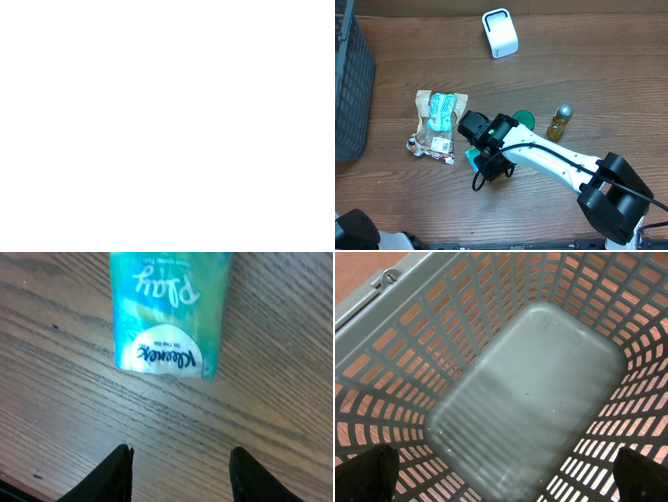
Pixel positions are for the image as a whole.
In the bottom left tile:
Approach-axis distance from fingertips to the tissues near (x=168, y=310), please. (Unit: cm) about 2.9 cm
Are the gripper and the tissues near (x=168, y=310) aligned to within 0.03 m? no
